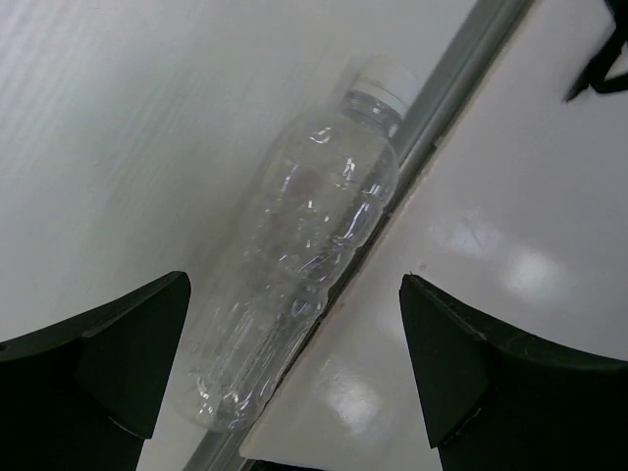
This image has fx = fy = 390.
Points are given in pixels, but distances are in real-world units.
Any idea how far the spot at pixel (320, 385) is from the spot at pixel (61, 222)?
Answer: around 20.3 cm
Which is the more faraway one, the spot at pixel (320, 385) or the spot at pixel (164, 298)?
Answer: the spot at pixel (320, 385)
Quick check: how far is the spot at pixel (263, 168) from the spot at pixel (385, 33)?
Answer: around 10.3 cm
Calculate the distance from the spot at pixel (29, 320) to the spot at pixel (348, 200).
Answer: around 18.0 cm
